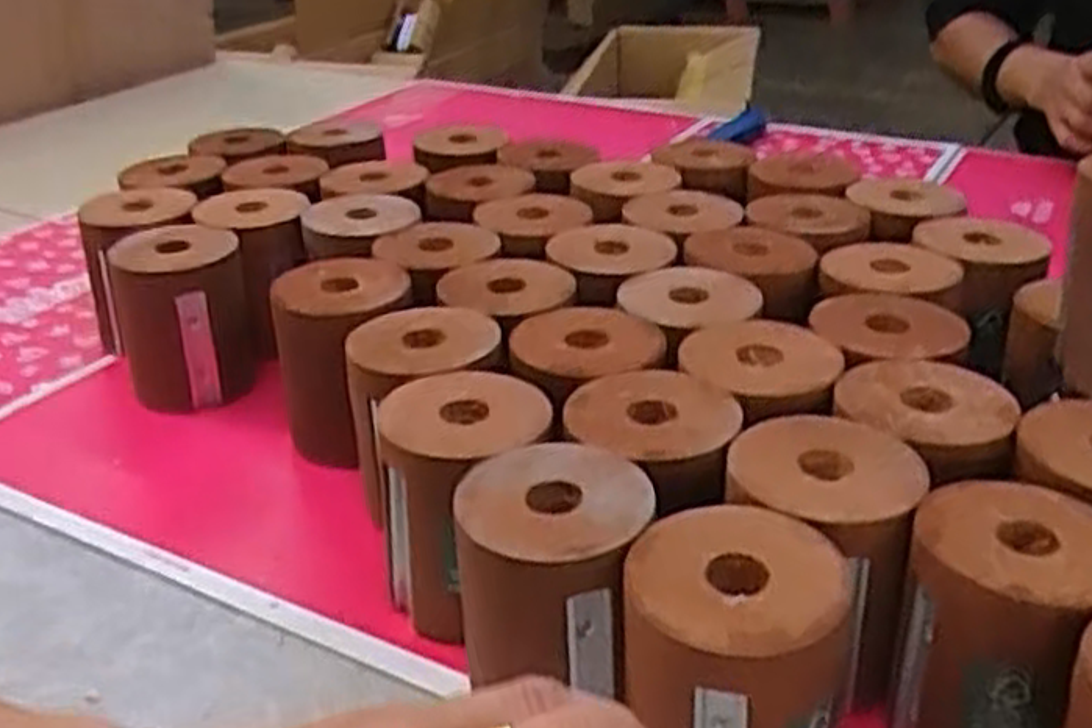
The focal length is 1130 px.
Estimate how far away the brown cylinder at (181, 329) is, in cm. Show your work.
Opposite edges: (166, 225), (197, 410)
Real span ≈ 12.1 cm
Span in the image = √((197 - 166)² + (410 - 225)²) = 188 px
Depth = focal length · real span / span in the image = 1130 · 12.1 / 188 = 72.7 cm
